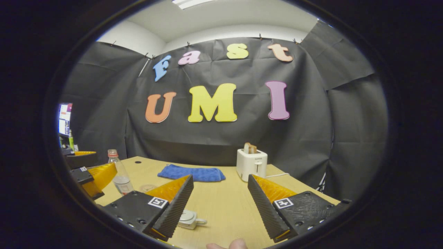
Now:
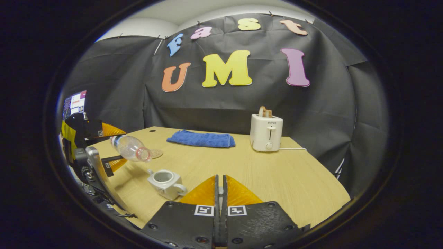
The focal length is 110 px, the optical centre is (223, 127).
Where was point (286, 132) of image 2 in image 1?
[269, 160]
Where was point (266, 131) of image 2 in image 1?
[254, 166]
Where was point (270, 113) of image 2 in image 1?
[255, 149]
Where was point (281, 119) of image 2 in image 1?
[265, 154]
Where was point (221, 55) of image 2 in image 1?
[207, 88]
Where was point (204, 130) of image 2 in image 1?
[191, 163]
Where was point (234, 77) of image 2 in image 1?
[220, 113]
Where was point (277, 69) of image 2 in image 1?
[261, 104]
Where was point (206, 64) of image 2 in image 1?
[192, 97]
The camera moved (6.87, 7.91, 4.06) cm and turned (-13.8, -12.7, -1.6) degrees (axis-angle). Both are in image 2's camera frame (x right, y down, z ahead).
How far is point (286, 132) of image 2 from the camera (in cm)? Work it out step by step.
In image 1: (269, 160)
Lens distortion: too large to triangulate
Depth by eye ≈ 61.1 cm
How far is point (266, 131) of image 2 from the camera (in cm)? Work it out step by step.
In image 1: (254, 166)
Lens distortion: too large to triangulate
Depth by eye ≈ 42.3 cm
